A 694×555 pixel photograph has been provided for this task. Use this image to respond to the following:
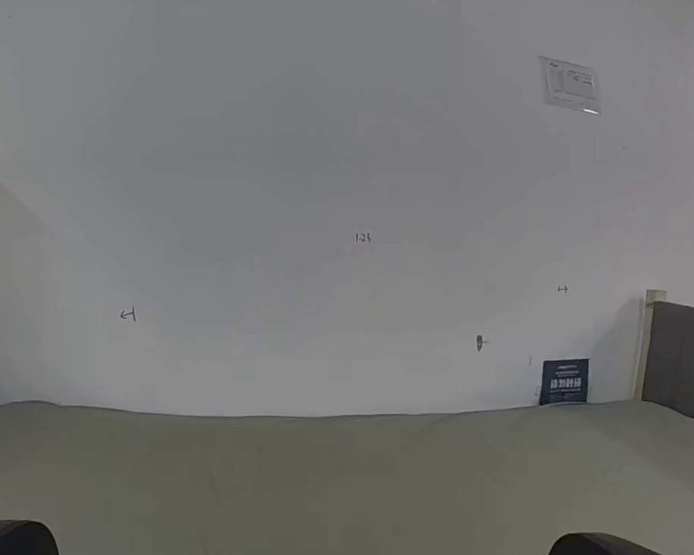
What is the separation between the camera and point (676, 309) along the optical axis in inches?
40.47

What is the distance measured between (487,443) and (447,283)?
441mm

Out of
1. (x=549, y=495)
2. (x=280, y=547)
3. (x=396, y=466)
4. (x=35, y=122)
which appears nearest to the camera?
(x=280, y=547)

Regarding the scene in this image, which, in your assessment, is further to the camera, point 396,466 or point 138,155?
point 138,155

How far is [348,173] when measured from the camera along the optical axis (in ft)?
3.641

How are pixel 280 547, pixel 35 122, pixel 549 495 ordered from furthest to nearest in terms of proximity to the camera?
pixel 35 122 → pixel 549 495 → pixel 280 547

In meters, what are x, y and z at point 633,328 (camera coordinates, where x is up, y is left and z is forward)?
(-0.139, -0.951, 1.219)

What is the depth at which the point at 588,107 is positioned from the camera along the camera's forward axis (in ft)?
3.851

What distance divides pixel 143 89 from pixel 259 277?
0.630 m

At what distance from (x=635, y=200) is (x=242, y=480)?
1391 mm

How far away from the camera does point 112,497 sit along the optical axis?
590 millimetres

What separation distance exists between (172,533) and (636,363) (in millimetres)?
1398

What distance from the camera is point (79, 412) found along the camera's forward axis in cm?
97.6

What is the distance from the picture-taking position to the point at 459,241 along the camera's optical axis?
114.7 centimetres

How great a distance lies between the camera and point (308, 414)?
3.674ft

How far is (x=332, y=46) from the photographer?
1.089 meters

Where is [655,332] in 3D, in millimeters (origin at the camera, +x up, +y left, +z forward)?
(-138, -959, 1113)

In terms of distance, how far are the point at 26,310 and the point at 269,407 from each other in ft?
2.588

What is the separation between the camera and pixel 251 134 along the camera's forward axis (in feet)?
3.543

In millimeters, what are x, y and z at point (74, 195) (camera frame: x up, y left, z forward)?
(252, 753, 1034)

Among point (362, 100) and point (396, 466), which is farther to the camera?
point (362, 100)

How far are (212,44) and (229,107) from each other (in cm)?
20.7

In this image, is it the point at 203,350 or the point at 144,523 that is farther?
the point at 203,350
